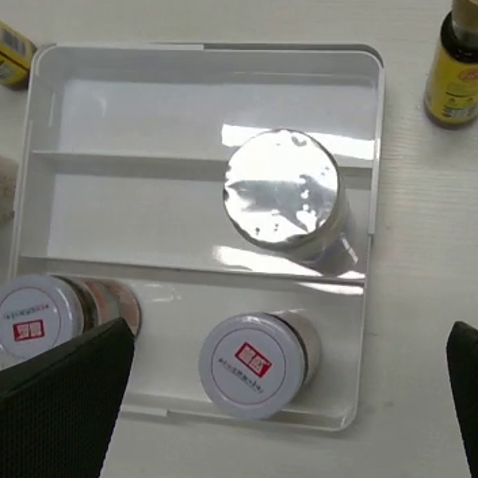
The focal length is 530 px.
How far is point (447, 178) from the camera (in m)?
0.40
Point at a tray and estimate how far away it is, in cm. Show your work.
Pixel: (137, 127)
Edge pixels: (179, 412), (209, 44)
Apparent size = √((209 - 179)² + (412 - 44)²) = 369 px
Actual size ≈ 27.7 cm
Distance = focal length × actual size / apparent size = 530 × 27.7 / 369 = 39.8 cm
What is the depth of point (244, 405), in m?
0.31
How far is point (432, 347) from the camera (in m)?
0.39
